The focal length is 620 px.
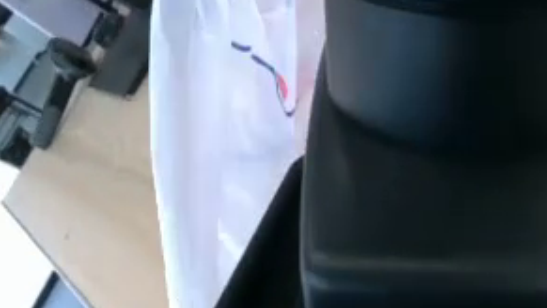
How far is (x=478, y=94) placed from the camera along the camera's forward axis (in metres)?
0.07

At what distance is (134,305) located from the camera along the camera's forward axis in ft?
1.35

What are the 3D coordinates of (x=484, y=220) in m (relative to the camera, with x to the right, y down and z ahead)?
(0.022, 0.007, 0.063)

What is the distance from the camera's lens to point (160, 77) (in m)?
0.17

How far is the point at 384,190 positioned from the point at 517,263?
0.055 feet

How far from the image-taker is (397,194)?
0.219ft

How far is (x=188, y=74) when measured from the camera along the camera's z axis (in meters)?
0.16

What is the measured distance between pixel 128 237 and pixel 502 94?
17.59 inches

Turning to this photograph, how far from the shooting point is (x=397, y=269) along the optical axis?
6.0 centimetres

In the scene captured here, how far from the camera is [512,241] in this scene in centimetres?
6.0

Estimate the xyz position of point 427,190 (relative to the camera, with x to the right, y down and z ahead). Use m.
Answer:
(0.017, 0.004, 0.067)

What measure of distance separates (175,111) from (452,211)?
108 millimetres

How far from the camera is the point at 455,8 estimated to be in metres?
0.06

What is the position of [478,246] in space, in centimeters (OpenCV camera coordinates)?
(2.1, 1.0, 6.0)

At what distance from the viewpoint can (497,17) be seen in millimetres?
60
